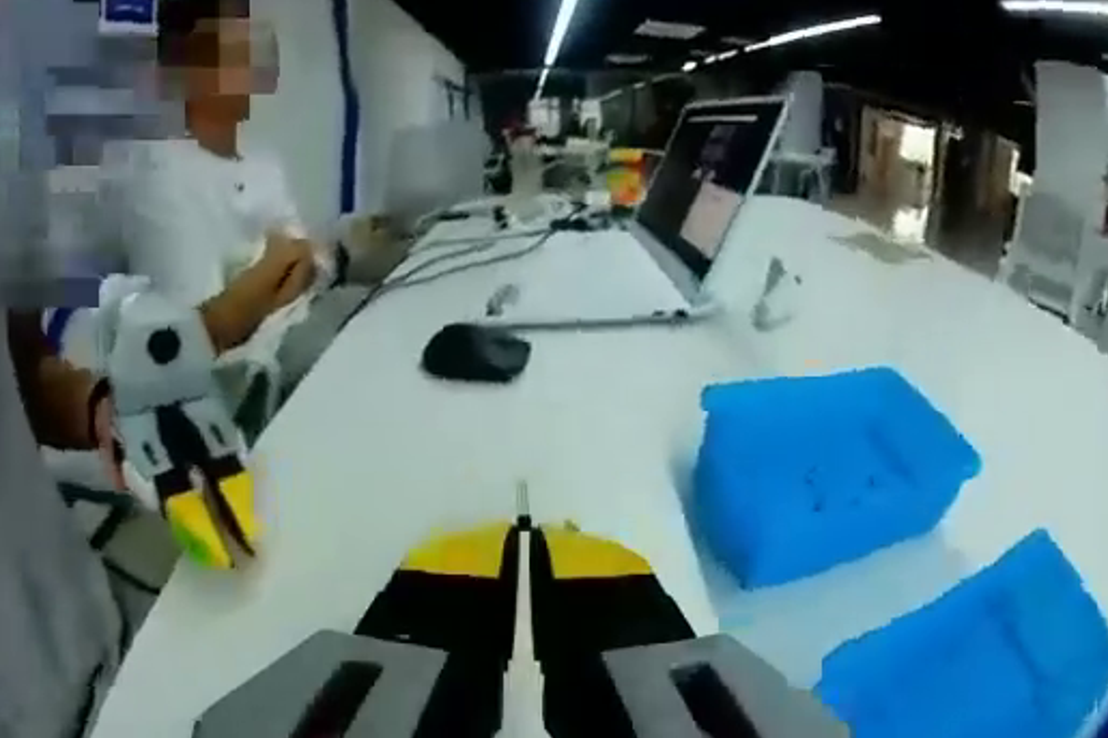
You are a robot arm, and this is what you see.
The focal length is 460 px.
- An arrow in the image starts at the laptop and ends at the black mouse. Ignoring vertical movement, which way does it point, right or left?
- Left.
- If a vertical line is drawn on the image halfway between the laptop and the black mouse, is the black mouse to its left or right?
- Left.
- Taking max over x of the image's centre point and the blue bin near <820, 470>, which would be picked, the object or the centre?
- The object.
